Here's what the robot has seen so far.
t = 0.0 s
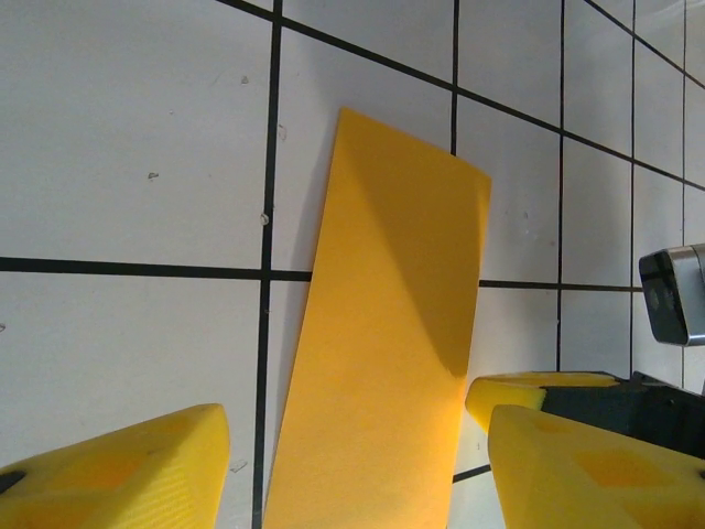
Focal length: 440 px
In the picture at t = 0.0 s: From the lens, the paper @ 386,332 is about 20 cm away.
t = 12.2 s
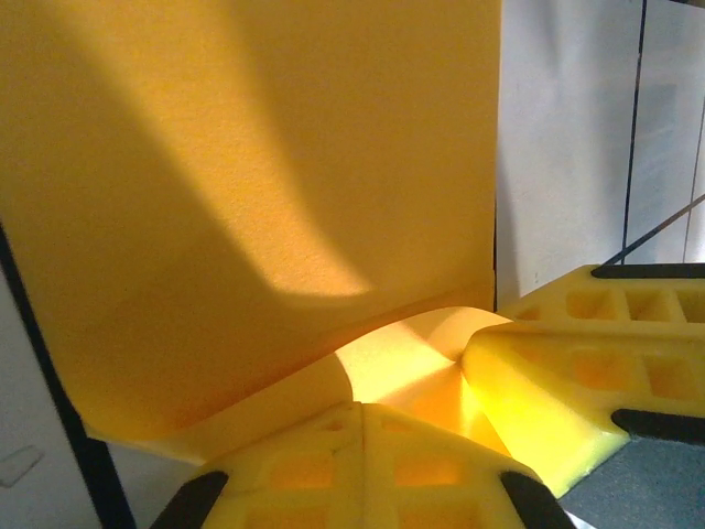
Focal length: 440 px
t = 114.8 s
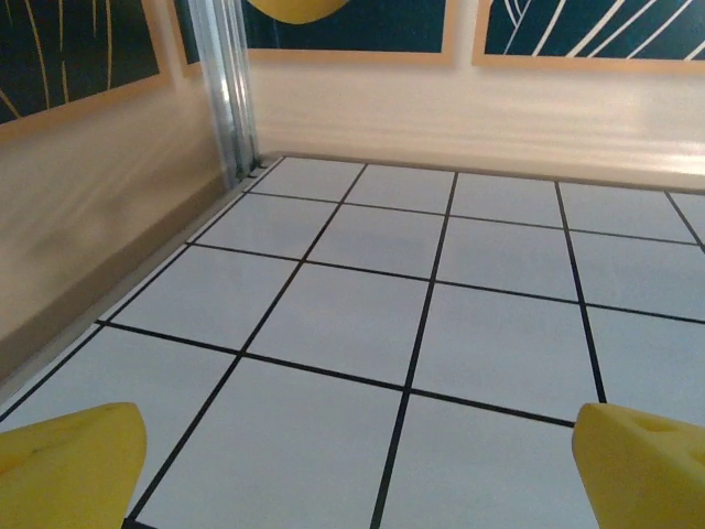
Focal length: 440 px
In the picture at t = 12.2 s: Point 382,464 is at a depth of 7 cm.
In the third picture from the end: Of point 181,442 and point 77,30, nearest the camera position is point 181,442.
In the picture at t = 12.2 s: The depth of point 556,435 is 9 cm.
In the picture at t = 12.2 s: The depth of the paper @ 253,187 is 7 cm.
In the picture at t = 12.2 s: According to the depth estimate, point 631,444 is 8 cm from the camera.
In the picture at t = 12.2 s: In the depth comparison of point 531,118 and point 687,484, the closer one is point 687,484.
